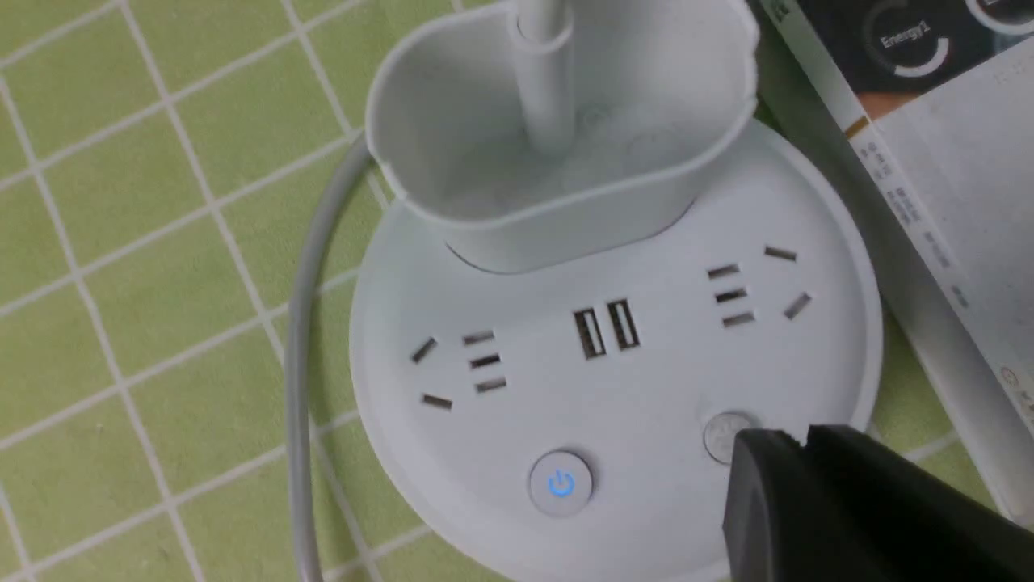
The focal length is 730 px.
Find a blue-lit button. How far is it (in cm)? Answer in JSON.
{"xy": [561, 478], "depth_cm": 17.6}
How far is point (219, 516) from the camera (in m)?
0.214
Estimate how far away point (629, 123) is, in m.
0.174
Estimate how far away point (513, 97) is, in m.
0.152
